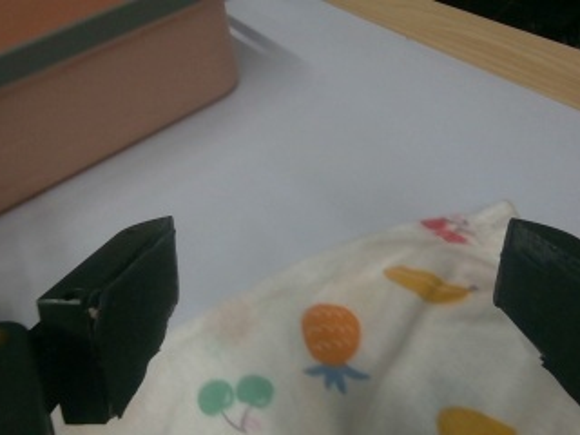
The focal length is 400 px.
Looking at the surface at (437,301) and the surface at (341,102), the one further back is the surface at (341,102).
The camera is separated from the surface at (31,84) by 0.219 metres.
The segment joining the surface at (31,84) and the surface at (118,222) has a length of 0.089 metres.
Relative to the camera, the surface at (33,307) sits at a depth of 0.209 metres.
From the surface at (417,412) to the surface at (437,301) it is 0.048 metres.
When the surface at (417,412) and the surface at (106,111) are compared by camera distance, the farther is the surface at (106,111).
In camera coordinates, the surface at (118,222) has a depth of 0.239 metres.
